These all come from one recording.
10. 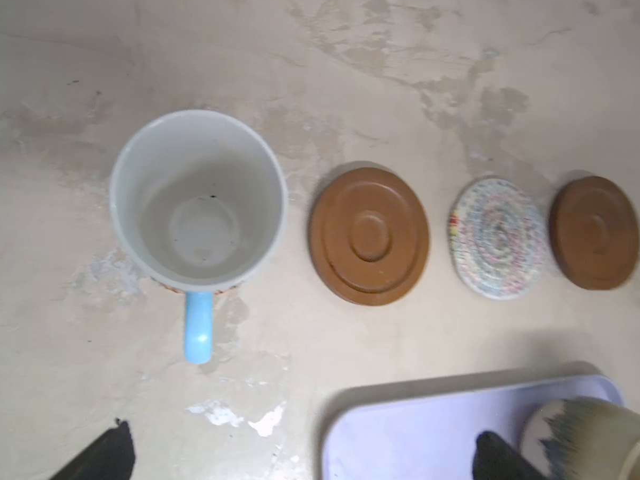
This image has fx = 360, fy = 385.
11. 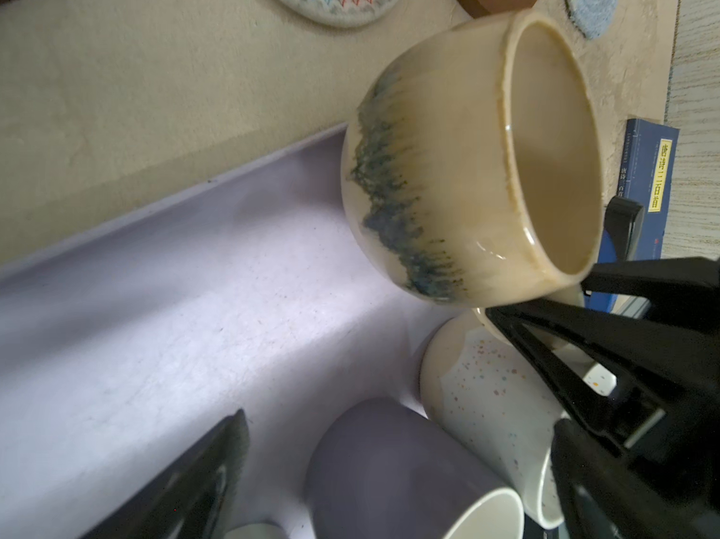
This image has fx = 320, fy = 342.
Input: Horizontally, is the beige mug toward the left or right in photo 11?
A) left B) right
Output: B
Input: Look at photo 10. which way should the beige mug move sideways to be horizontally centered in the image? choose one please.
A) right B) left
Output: B
